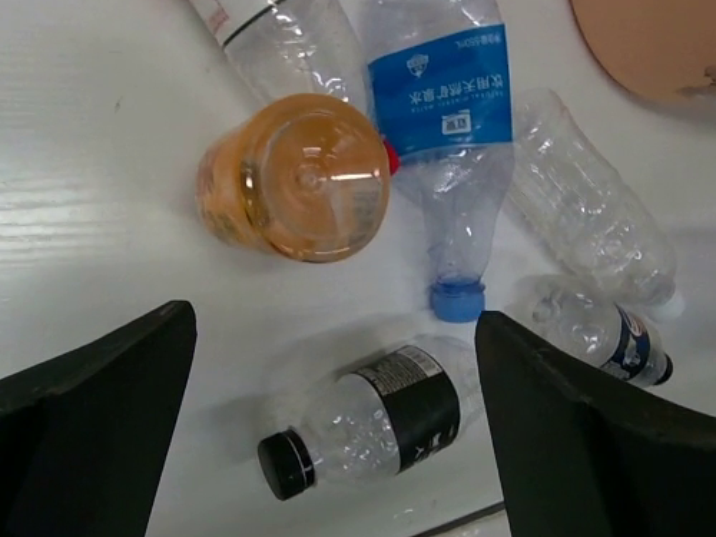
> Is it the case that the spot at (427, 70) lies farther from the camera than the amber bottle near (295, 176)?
Yes.
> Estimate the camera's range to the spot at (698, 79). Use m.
About 0.396 m.
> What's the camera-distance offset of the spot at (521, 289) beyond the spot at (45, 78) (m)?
About 0.143 m.
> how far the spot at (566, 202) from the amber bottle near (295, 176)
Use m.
About 0.257 m.
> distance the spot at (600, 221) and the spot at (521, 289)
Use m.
About 0.073 m.
